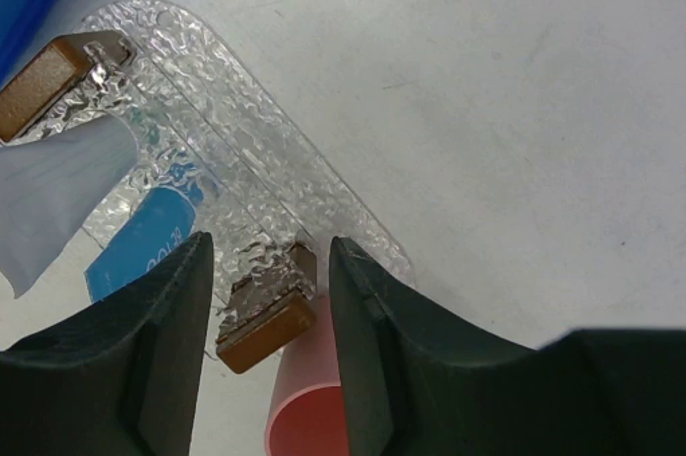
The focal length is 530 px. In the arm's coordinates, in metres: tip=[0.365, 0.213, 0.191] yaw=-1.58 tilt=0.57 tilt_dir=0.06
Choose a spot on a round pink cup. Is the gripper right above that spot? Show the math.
Round pink cup: at (306, 433)
Going straight down, the gripper lands at: (287, 120)
Offset right in the picture ~ 0.015 m
Offset up in the picture ~ -0.168 m
Picture right, in the arm's axes = (cos(yaw), sin(yaw)) = (cos(-1.58), sin(-1.58)) = (-0.009, -1.000)
Picture up, in the arm's axes = (-sin(yaw), cos(yaw)) = (1.000, -0.009)
Move = offset right * picture right + offset up * picture up = 0.015 * (-0.009, -1.000) + (-0.168) * (1.000, -0.009) = (-0.168, -0.013) m
Goal = tip + move = (0.365, 0.213) + (-0.168, -0.013) = (0.197, 0.200) m
Distance to move = sqrt((-0.168)**2 + (-0.013)**2) = 0.169 m
Lined up (within 0.02 m)? 0.169 >= 0.02, so no
